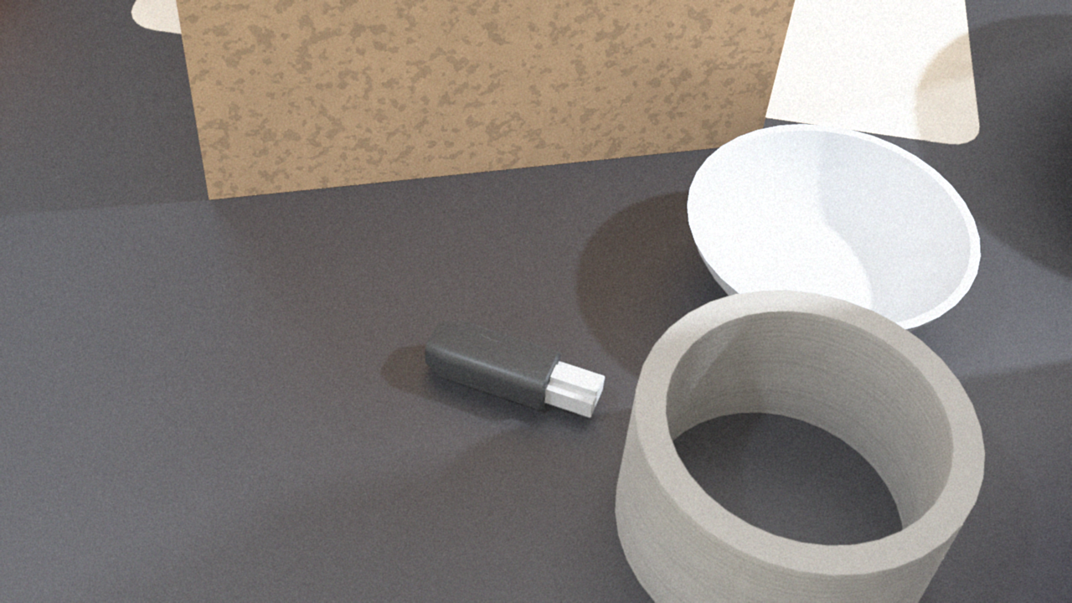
[request] Please report the distance between the lens and the bowl seen at (834,222). Measure in inches. Just the number.
[reply] 18.3
[request] 35 inches — is the point at (75,237) closer than that to the camera? Return a boolean.
[reply] True
[request] What's the depth of the point at (914,236) in this frame? Measure in inches. Just the number.
[reply] 17.7
[request] Depth estimate for the point at (672,356), please. Measure in inches. Just the number.
[reply] 14.3
[request] How much extra distance from the camera does the point at (665,70) have compared with the point at (940,416)? Measure in inches. Just the number.
[reply] 3.9
[request] what depth is the point at (192,376) at
Measure in inches. Just the number.
[reply] 16.0
